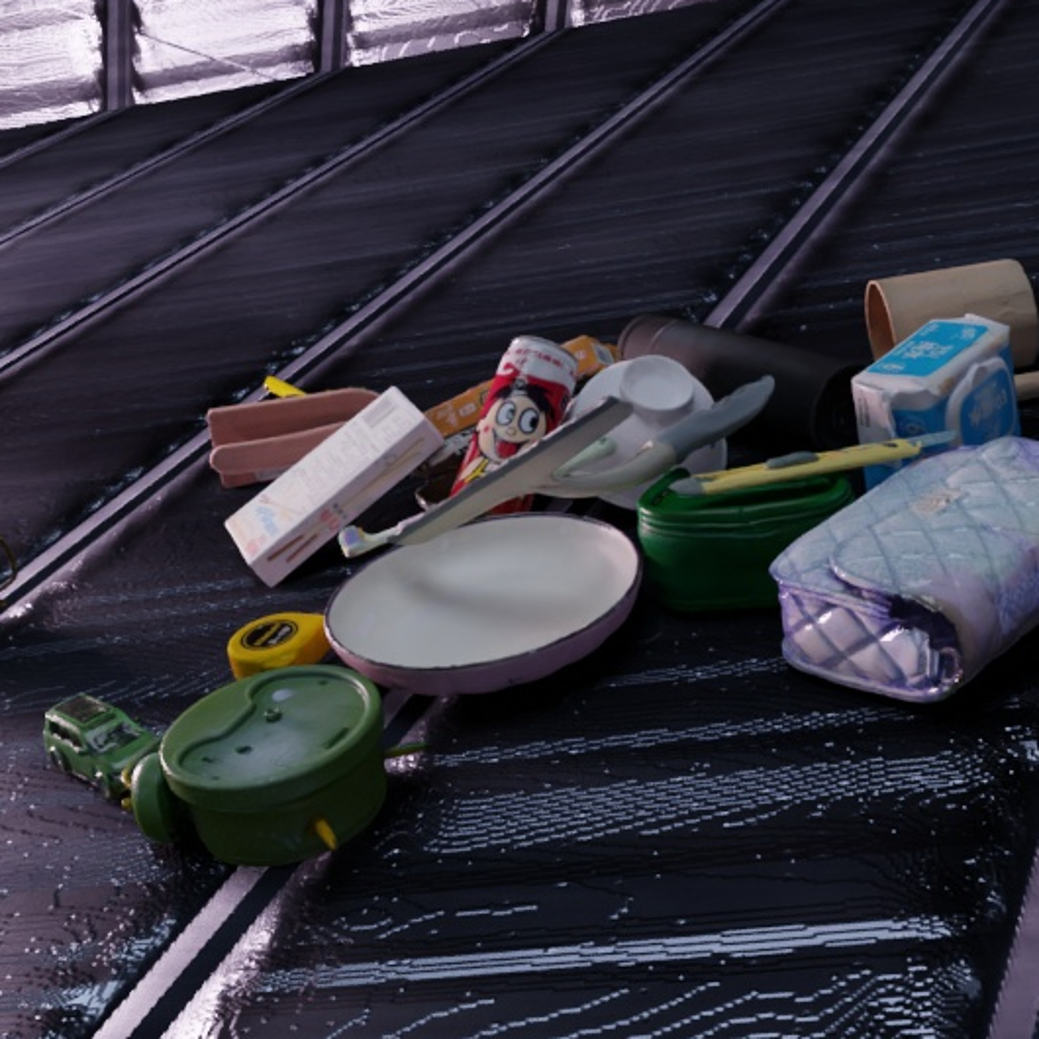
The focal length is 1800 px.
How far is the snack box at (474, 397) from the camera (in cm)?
129.9
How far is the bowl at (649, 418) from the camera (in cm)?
120.6
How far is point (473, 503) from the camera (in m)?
1.14
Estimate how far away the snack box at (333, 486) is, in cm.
124.7
